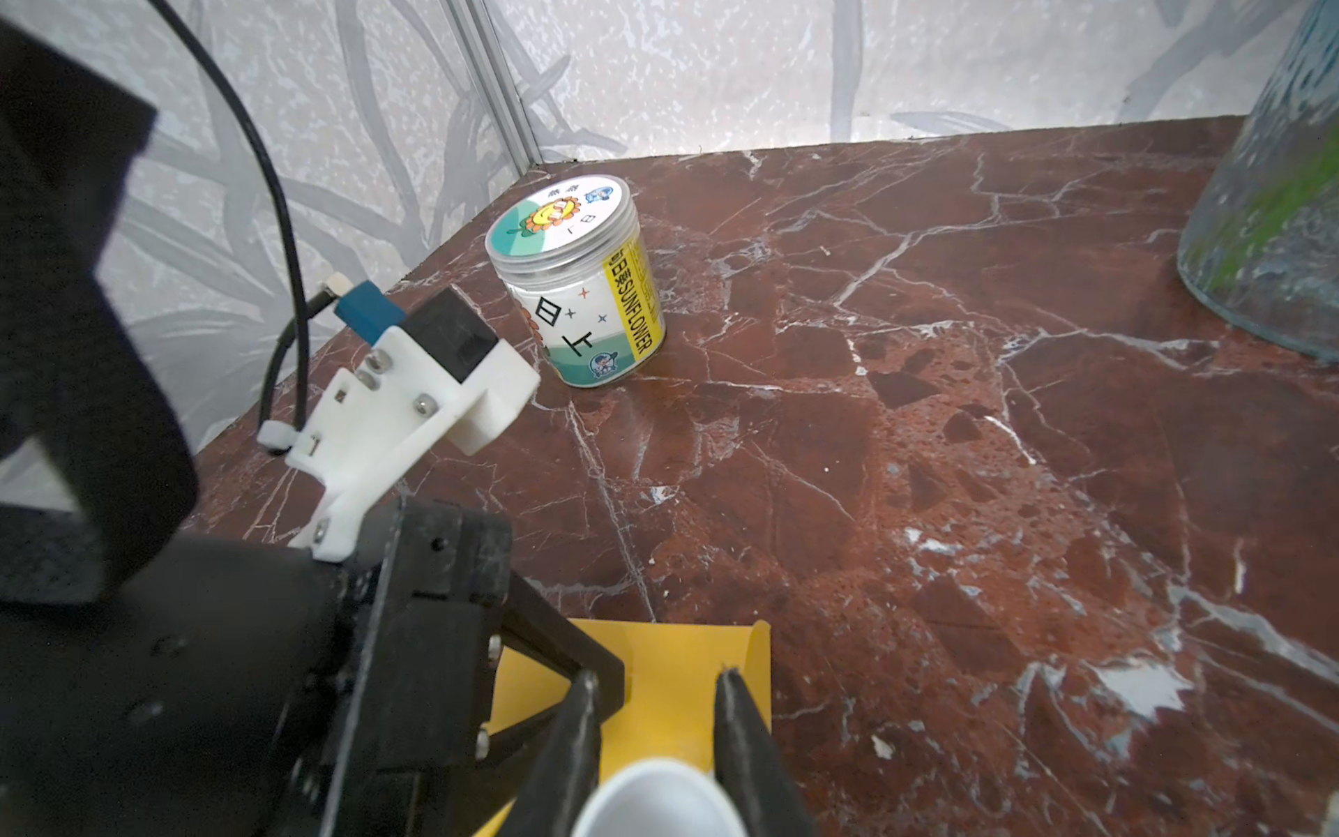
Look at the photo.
1. The labelled jar — how wide is it in reality, in centimetres? Digits only.
7.2
2. Range to the labelled jar, in centimetres? Digits only.
24.2
3. Next, the distance between the glue stick seen at (656, 798) and the labelled jar seen at (579, 283). Use centimetres. Digits only.
21.4
